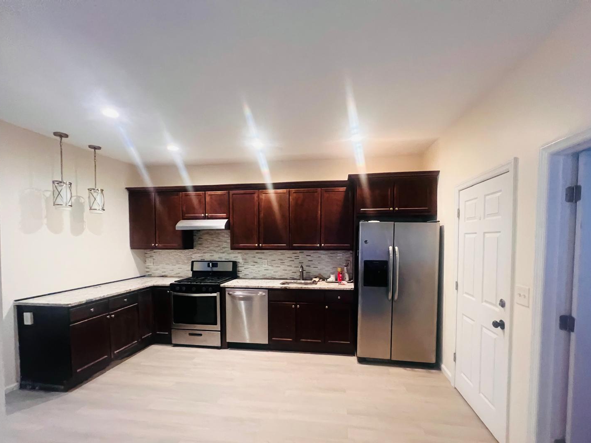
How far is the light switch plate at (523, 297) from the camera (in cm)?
176.2
